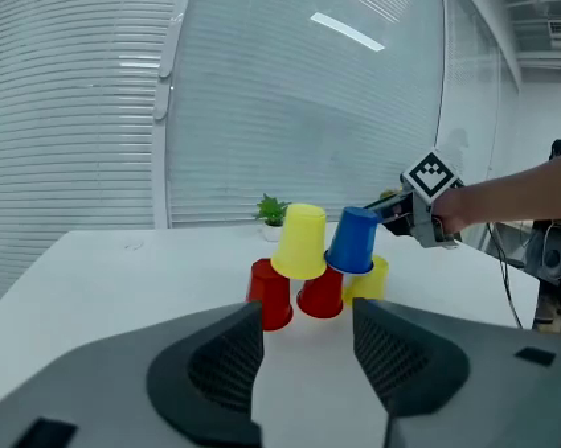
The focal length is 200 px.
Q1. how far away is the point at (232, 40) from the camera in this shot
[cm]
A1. Looks like 38cm.

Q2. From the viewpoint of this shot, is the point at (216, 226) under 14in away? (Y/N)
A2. N

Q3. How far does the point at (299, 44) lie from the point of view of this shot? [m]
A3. The camera is 0.43m from the point at (299, 44).

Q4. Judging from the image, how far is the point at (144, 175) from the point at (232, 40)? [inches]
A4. I get 16in.

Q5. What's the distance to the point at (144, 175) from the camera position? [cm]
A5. Depth: 44cm.

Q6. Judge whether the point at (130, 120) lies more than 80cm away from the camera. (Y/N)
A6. N

